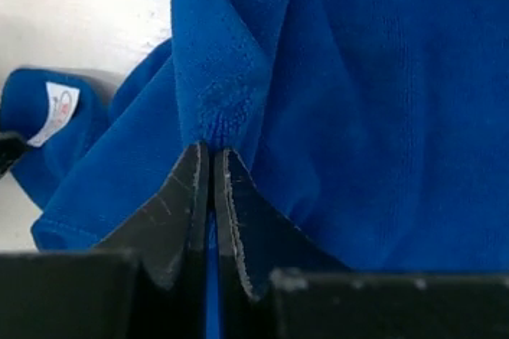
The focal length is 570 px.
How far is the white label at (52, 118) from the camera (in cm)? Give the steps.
Real size ≈ 3.1 cm
Endpoints: (45, 142), (64, 86)
Size in pixels = √((64 − 45)² + (142 − 86)²) = 59 px
Distance from the camera = focal length × real size ÷ size in pixels = 570 × 3.1 ÷ 59 = 29.9 cm
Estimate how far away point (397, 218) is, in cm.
22.7
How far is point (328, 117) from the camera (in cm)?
22.1
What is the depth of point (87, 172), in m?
0.236
